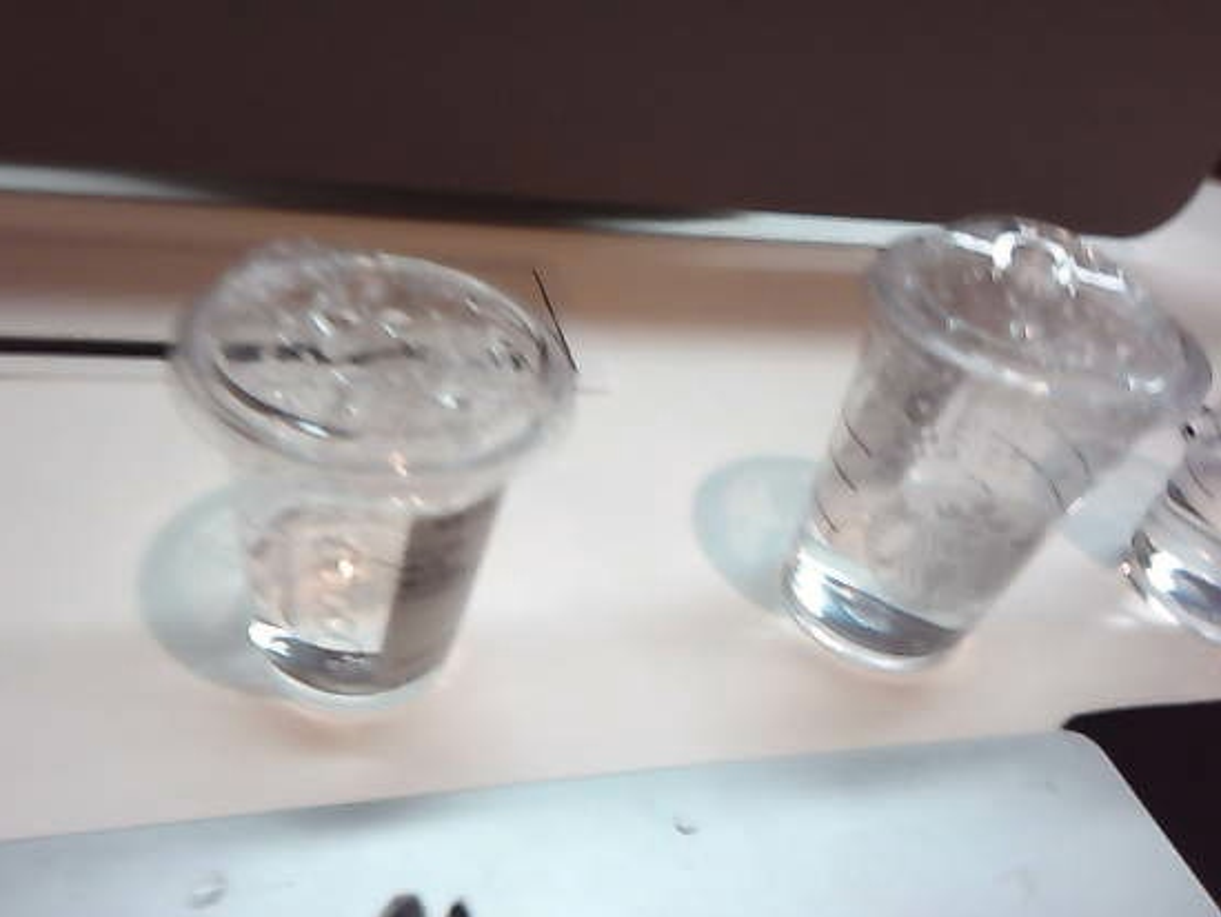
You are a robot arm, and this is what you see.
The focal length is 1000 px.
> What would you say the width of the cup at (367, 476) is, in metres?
0.081
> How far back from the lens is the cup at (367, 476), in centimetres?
22.1
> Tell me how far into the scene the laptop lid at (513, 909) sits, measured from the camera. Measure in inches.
9.2
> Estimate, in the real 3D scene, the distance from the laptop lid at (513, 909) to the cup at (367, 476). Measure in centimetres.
10.5
